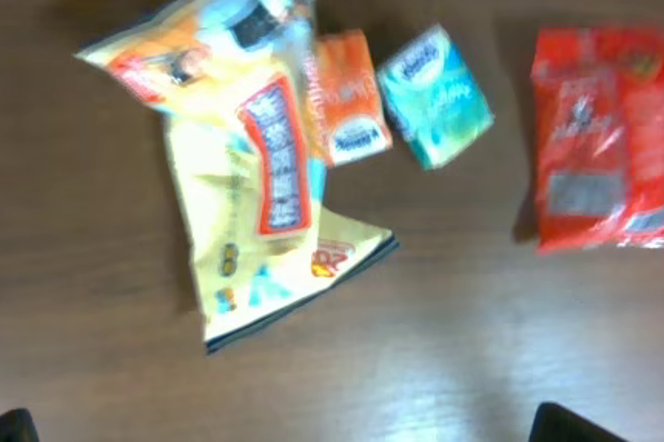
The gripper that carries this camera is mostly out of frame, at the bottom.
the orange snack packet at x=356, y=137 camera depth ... 13 inches
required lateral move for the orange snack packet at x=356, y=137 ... right
